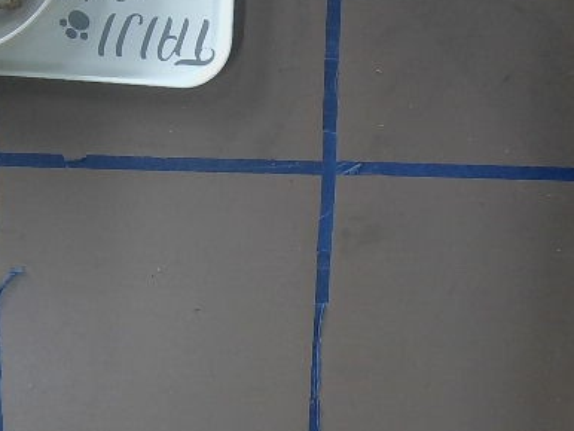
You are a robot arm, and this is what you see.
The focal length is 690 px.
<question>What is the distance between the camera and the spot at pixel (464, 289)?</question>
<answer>51.4 centimeters</answer>
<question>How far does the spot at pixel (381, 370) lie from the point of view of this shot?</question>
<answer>52.2 centimeters</answer>
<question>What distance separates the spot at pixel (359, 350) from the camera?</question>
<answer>51.9 centimeters</answer>
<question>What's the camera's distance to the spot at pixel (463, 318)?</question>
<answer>51.8 centimeters</answer>
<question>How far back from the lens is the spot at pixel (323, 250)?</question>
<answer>50.6 centimeters</answer>
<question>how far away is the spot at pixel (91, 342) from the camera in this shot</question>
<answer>50.9 centimeters</answer>
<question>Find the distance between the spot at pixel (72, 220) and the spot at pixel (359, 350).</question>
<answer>23.1 centimeters</answer>
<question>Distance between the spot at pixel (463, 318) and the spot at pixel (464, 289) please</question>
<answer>2.3 centimeters</answer>
